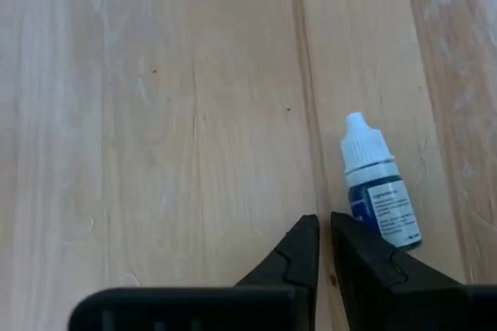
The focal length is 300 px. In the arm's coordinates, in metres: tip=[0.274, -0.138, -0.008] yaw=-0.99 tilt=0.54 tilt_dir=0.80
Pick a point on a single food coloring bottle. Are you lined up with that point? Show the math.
Single food coloring bottle: at (377, 188)
Where the gripper would land: (321, 220)
Error right in the image ≈ 0.019 m
Error up in the image ≈ 0.010 m
Image right, in the arm's axes = (cos(yaw), sin(yaw)) = (cos(-0.99), sin(-0.99)) = (0.549, -0.836)
Image up, in the arm's axes = (-sin(yaw), cos(yaw)) = (0.836, 0.549)
Move = error right × image right + error up × image up = 0.019 × (0.549, -0.836) + 0.010 × (0.836, 0.549) = (0.019, -0.010) m
Goal = tip + move = (0.274, -0.138) + (0.019, -0.010) = (0.293, -0.148) m
Length of the move = √(0.019² + (-0.010)²) = 0.021 m
Lined up (within 0.02 m)? 0.021 ≥ 0.02, so no
